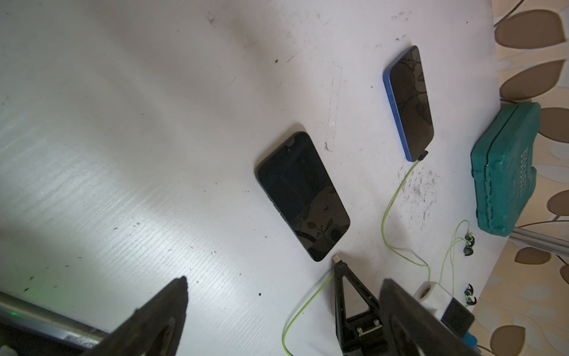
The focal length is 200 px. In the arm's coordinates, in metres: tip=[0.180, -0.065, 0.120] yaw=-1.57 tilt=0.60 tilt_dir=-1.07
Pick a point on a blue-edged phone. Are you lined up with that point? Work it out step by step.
Blue-edged phone: at (404, 78)
Going straight down, the gripper lands at: (223, 213)
Gap right in the image ≈ 0.250 m
Gap up in the image ≈ 0.140 m
Image right, in the arm's axes = (cos(yaw), sin(yaw)) = (cos(-1.57), sin(-1.57)) = (0.001, -1.000)
Image up, in the arm's axes = (-sin(yaw), cos(yaw)) = (1.000, 0.001)
Move = gap right × image right + gap up × image up = 0.250 × (0.001, -1.000) + 0.140 × (1.000, 0.001) = (0.140, -0.250) m
Target = tip + move = (0.180, -0.065) + (0.140, -0.250) = (0.320, -0.315) m
Length of the move = √(0.140² + (-0.250)²) = 0.287 m
Lined up (within 0.02 m)? 0.287 ≥ 0.02, so no
